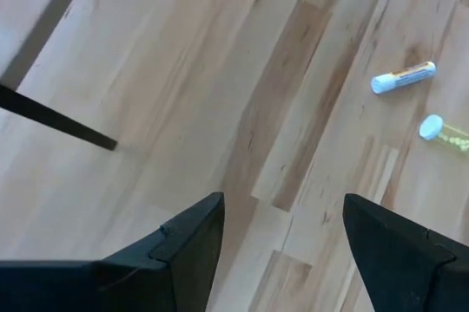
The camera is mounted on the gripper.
State the up/down offset of the tube at 404,77 from the gripper's pointing line in the end effector's frame. (Unit: mm) -> Up by 34 mm.
How far ahead, along the approach direction, is the tube at 404,77 from the gripper fingers? (Unit: mm) -> Approx. 223 mm.
How far ahead of your fingertips is the yellow-green bottle at 450,133, counting only the way the gripper faces? (Unit: mm) -> Approx. 216 mm.
How far in front of the tool tip does the black shelf leg at 49,117 sit along the approach axis, ignoring sideways offset? (Unit: mm) -> Approx. 78 mm.
Give the horizontal offset in the image from the fingertips to the black shelf leg at 49,117. (Unit: mm) -> Left by 147 mm.
How far to the side of the end effector does the yellow-green bottle at 450,133 lie? (Unit: mm) -> Right by 203 mm.
Is the tube at 404,77 positioned to the left or right of the gripper in this frame? -> Right.
